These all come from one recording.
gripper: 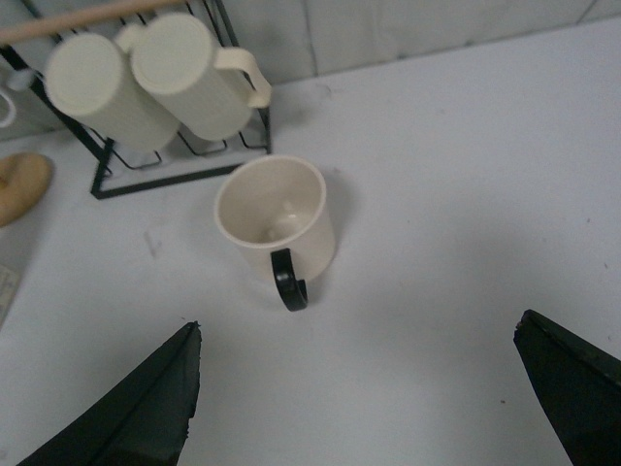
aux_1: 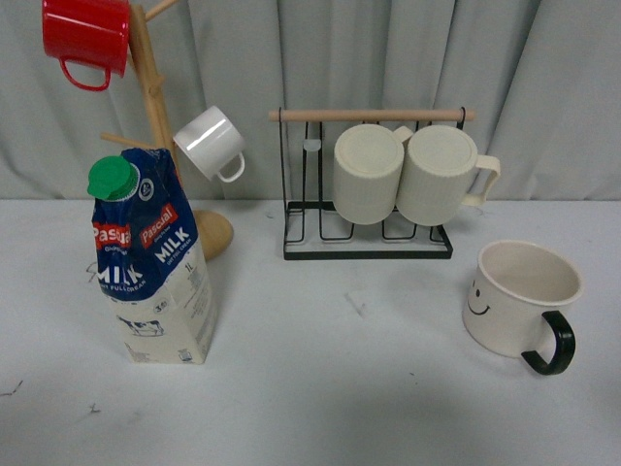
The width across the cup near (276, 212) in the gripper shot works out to 11.7 cm.
